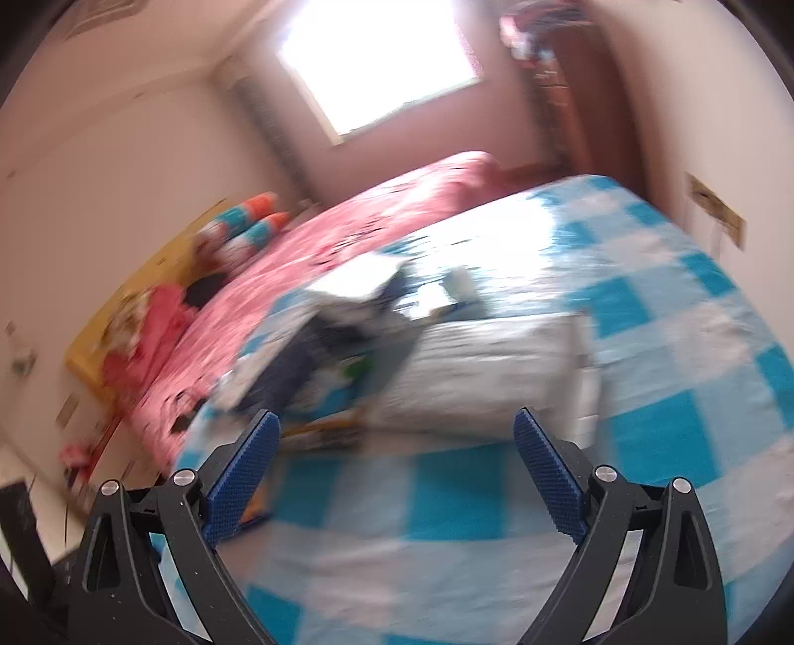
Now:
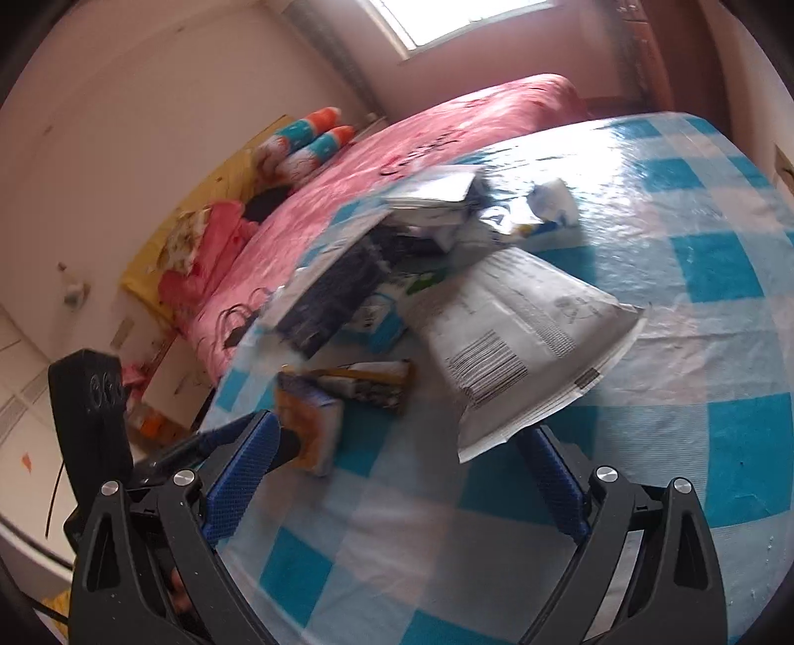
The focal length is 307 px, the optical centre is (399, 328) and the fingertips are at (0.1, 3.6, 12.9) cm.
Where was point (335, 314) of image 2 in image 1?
[281, 397]
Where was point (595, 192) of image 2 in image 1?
[499, 268]
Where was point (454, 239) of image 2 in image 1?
[378, 327]
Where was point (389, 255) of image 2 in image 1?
[326, 342]
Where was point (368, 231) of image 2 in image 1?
[306, 323]
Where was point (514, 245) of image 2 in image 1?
[432, 325]
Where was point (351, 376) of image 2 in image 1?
[311, 430]
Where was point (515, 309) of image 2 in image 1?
[429, 375]
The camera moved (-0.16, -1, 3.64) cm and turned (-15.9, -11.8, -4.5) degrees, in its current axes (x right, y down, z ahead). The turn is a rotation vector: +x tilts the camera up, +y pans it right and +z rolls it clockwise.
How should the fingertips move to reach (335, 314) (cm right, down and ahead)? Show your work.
In image 1: (281, 397)
Lens distortion: too large to triangulate
Depth ≈ 20.3 cm
Right of the camera = (x - centre x) * depth / focal length = (335 - 399) * 20.3 / 307 = -4.2 cm
Down from the camera = (y - centre y) * depth / focal length = (314 - 328) * 20.3 / 307 = -0.9 cm
From the fingertips = (right, down, depth) - fingertips = (-4.2, -0.9, 20.3) - (0.1, 3.6, 12.9) = (-4.3, -4.5, 7.4) cm
If I closed now, would that point be between the fingertips? no
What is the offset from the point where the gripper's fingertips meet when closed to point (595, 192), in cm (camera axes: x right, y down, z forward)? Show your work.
In image 1: (499, 268)
Lens distortion: too large to triangulate
Depth ≈ 19.2 cm
Right of the camera ≈ 15.8 cm
Down from the camera ≈ -11.0 cm
From the fingertips = (right, down, depth) - fingertips = (15.8, -11.0, 19.2) - (0.1, 3.6, 12.9) = (15.7, -14.6, 6.3) cm
If I closed now, would that point be between the fingertips? no
